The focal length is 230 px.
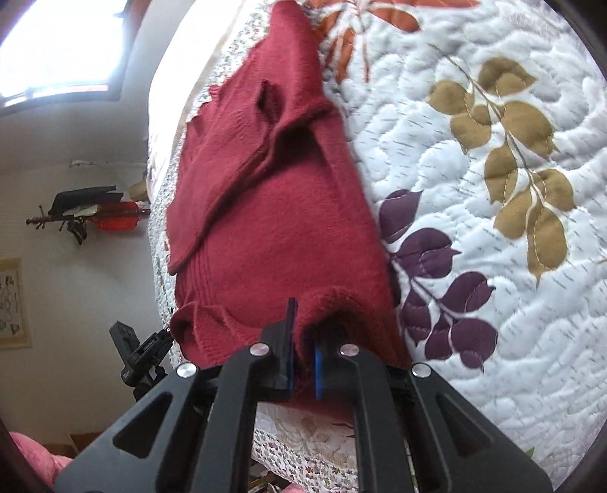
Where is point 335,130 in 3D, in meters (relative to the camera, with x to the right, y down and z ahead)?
(0.019, -0.073, 0.130)

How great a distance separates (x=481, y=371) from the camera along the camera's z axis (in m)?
0.071

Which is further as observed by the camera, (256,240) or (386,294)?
(256,240)

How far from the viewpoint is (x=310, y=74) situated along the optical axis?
13.4 centimetres

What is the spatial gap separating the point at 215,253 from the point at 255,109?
0.576ft

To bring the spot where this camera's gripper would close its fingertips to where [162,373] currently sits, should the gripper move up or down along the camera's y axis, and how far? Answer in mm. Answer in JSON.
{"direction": "down", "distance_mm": 207}

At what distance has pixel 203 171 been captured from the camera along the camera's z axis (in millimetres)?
298

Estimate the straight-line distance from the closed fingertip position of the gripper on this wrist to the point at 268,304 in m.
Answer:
0.083

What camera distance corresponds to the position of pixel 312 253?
160mm

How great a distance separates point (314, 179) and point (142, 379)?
0.444 meters

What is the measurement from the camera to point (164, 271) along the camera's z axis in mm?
562

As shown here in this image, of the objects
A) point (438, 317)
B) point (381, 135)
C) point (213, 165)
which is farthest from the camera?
point (213, 165)

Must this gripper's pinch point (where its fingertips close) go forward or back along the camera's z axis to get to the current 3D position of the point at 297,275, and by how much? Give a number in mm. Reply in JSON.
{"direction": "forward", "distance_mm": 46}

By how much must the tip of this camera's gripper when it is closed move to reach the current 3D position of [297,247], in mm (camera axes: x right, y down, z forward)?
(-6, -38, 42)

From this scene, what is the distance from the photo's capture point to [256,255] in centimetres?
21.2

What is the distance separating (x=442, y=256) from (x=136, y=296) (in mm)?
2494

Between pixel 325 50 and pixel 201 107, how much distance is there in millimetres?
304

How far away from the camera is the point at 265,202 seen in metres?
0.199

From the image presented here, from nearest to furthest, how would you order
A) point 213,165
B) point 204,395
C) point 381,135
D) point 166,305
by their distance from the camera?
point 204,395
point 381,135
point 213,165
point 166,305

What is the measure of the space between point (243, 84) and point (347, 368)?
301mm

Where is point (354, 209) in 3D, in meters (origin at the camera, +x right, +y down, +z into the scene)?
(0.026, -0.021, 0.121)

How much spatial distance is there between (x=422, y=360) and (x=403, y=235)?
63 mm

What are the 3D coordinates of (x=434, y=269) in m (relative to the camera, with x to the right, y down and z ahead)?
(0.057, 0.009, 0.092)

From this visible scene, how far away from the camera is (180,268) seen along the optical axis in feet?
1.305

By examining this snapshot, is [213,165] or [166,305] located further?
[166,305]

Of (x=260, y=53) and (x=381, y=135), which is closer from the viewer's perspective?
(x=381, y=135)

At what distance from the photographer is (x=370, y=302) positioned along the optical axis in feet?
0.357
